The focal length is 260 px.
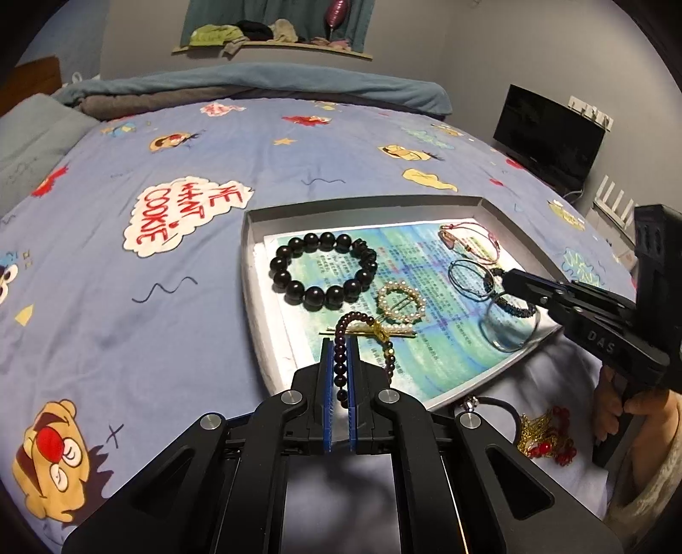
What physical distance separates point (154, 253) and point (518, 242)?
15.31 inches

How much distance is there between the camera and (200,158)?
0.34 meters

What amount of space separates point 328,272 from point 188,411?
5.83 inches

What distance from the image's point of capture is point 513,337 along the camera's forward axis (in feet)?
0.62

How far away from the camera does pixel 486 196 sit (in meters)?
0.41

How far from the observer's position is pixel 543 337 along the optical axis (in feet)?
0.49

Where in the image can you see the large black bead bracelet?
[323,275]

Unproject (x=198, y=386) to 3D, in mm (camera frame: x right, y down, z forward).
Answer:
(-85, 63, 131)

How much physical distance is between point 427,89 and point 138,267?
4.275ft

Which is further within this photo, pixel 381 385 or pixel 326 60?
pixel 326 60

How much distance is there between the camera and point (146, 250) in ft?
0.64

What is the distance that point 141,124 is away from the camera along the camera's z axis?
470 millimetres

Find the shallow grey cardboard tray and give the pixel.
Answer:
(251,272)

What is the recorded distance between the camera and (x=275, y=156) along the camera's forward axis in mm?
375

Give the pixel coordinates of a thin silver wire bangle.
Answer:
(507, 324)

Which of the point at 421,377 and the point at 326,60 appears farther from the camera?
the point at 326,60

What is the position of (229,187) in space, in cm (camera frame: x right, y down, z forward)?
(-13.6, -11.4, 28.5)

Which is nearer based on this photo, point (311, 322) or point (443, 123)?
point (311, 322)

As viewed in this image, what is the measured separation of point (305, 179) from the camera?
32.7 centimetres

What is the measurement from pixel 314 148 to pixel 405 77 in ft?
7.27
